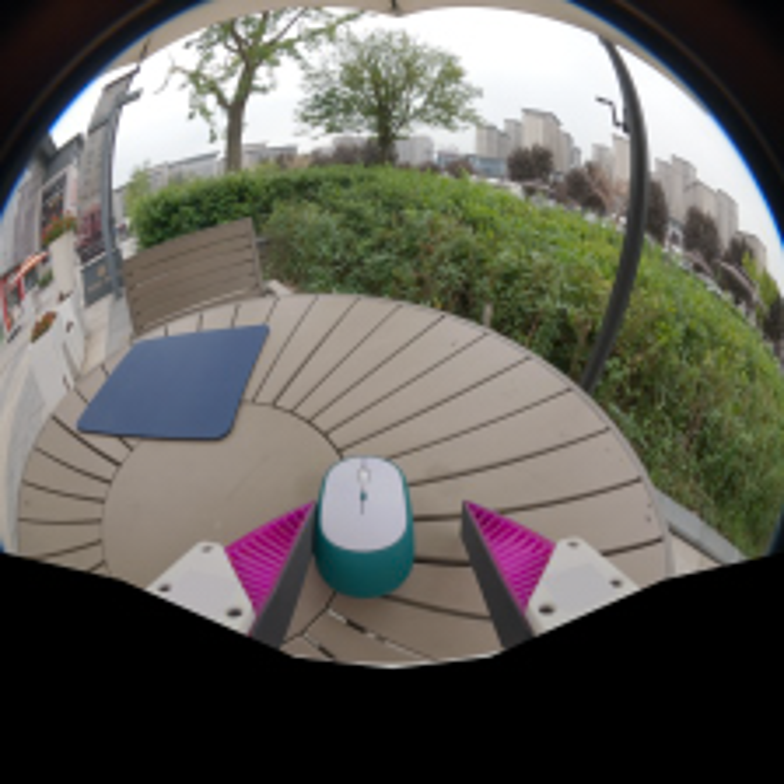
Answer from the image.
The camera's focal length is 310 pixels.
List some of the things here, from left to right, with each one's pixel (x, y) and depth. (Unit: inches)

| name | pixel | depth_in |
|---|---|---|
| brown wooden chair | [183, 274] | 28.1 |
| blue mouse pad | [190, 383] | 11.5 |

